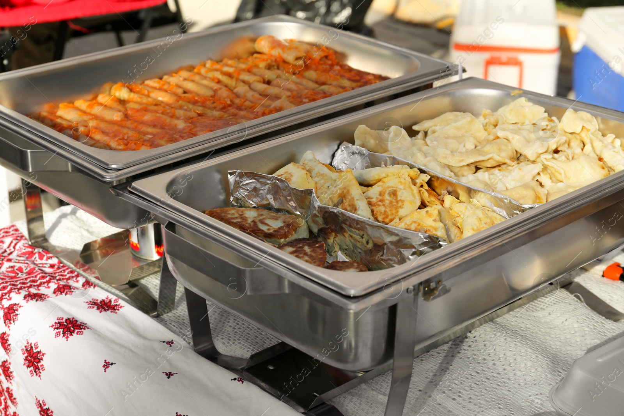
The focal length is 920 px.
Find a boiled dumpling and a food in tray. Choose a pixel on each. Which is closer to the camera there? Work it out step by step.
Boiled dumpling: pixel (521, 112), depth ≈ 102.2 cm
Food in tray: pixel (204, 97), depth ≈ 114.7 cm
Compare the depths: 102.2 < 114.7
Closer to the camera: boiled dumpling
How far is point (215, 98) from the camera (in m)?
1.149
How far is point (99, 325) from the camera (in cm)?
92.0
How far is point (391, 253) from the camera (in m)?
0.793
